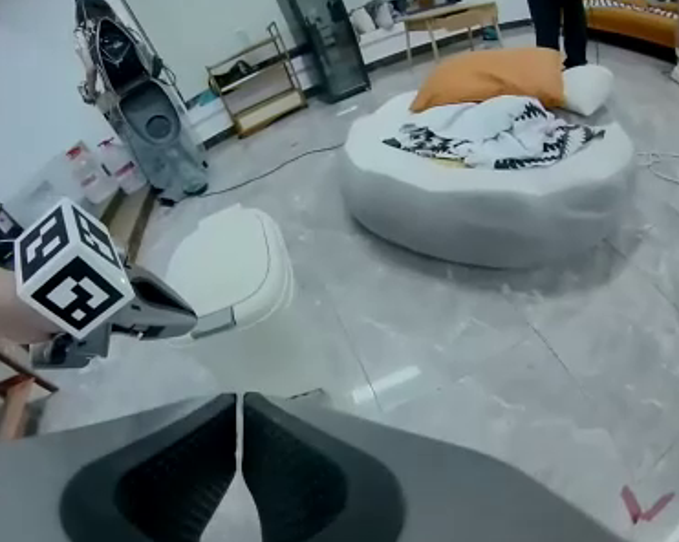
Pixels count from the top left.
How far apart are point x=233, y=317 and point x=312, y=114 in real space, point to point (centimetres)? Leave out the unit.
226.2
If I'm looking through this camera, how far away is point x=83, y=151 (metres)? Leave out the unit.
1.618
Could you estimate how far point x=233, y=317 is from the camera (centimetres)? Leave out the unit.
33.0
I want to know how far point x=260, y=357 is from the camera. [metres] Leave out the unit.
0.403
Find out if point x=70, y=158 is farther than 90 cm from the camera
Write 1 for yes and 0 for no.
1
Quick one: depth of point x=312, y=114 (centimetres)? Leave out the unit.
214.3
